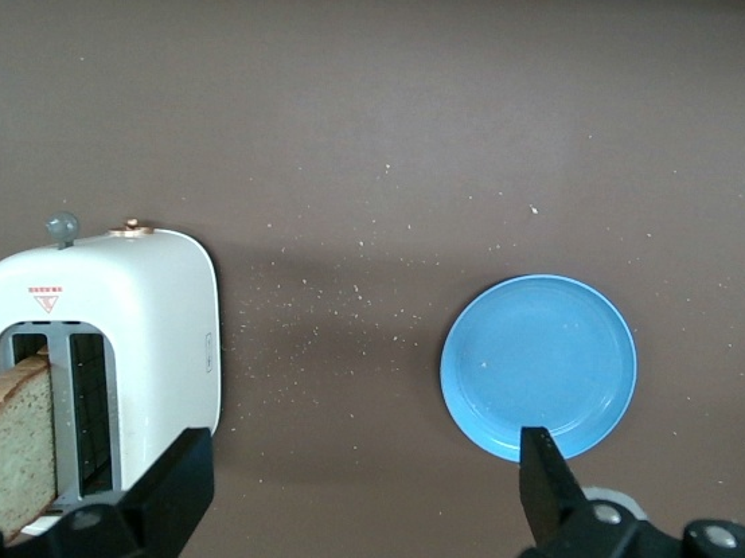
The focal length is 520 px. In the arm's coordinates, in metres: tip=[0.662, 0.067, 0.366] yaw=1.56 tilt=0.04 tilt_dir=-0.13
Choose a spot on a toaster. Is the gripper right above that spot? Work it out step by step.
Toaster: at (120, 303)
Where the gripper would land: (393, 256)
Error right in the image ≈ -0.194 m
Error up in the image ≈ -0.005 m
Image right, in the arm's axes = (cos(yaw), sin(yaw)) = (cos(1.56), sin(1.56)) = (0.011, 1.000)
Image up, in the arm's axes = (-sin(yaw), cos(yaw)) = (-1.000, 0.011)
Move = error right × image right + error up × image up = -0.194 × (0.011, 1.000) + (-0.005) × (-1.000, 0.011) = (0.003, -0.194) m
Target = tip + move = (0.662, 0.067) + (0.003, -0.194) = (0.665, -0.127) m
Distance to move = √(0.003² + (-0.194)²) = 0.194 m
Lined up (within 0.02 m)? 0.194 ≥ 0.02, so no
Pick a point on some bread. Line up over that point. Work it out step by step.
Bread: at (10, 416)
Where the gripper would land: (393, 256)
Error right in the image ≈ -0.252 m
Error up in the image ≈ -0.071 m
Image right, in the arm's axes = (cos(yaw), sin(yaw)) = (cos(1.56), sin(1.56)) = (0.011, 1.000)
Image up, in the arm's axes = (-sin(yaw), cos(yaw)) = (-1.000, 0.011)
Move = error right × image right + error up × image up = -0.252 × (0.011, 1.000) + (-0.071) × (-1.000, 0.011) = (0.068, -0.253) m
Target = tip + move = (0.662, 0.067) + (0.068, -0.253) = (0.730, -0.186) m
Distance to move = √(0.068² + (-0.253)²) = 0.262 m
Lined up before moving (within 0.02 m)? 0.262 ≥ 0.02, so no
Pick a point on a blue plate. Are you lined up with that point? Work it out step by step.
Blue plate: at (538, 352)
Where the gripper would land: (393, 256)
Error right in the image ≈ 0.148 m
Error up in the image ≈ -0.104 m
Image right, in the arm's axes = (cos(yaw), sin(yaw)) = (cos(1.56), sin(1.56)) = (0.011, 1.000)
Image up, in the arm's axes = (-sin(yaw), cos(yaw)) = (-1.000, 0.011)
Move = error right × image right + error up × image up = 0.148 × (0.011, 1.000) + (-0.104) × (-1.000, 0.011) = (0.106, 0.147) m
Target = tip + move = (0.662, 0.067) + (0.106, 0.147) = (0.768, 0.214) m
Distance to move = √(0.106² + 0.147²) = 0.181 m
Lined up (within 0.02 m)? 0.181 ≥ 0.02, so no
